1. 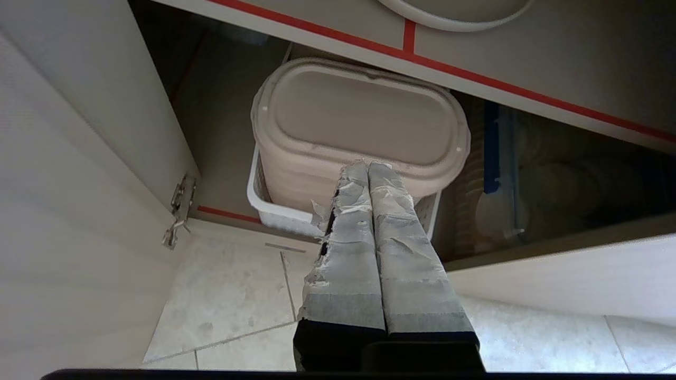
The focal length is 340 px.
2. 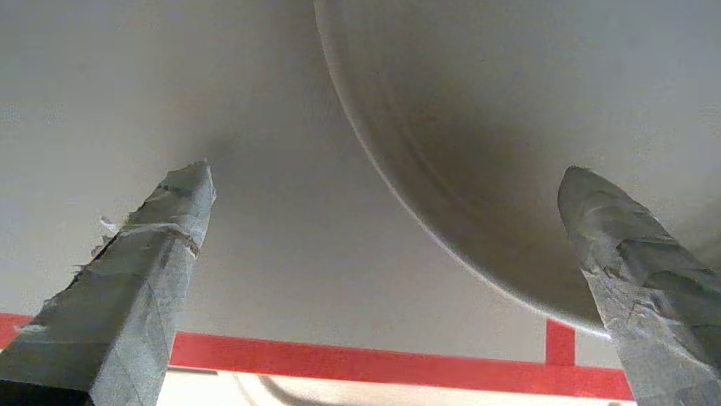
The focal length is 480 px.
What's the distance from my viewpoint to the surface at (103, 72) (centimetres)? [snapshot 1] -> 24.1 cm.
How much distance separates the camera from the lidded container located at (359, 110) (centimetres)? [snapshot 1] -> 36.3 cm.
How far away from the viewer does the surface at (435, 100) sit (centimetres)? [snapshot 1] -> 37.8 cm.
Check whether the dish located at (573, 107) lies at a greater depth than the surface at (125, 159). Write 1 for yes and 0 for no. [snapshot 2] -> 1
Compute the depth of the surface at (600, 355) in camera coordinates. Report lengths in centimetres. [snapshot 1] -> 76.4 cm.
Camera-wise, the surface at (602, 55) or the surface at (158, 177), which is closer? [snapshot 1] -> The surface at (602, 55).
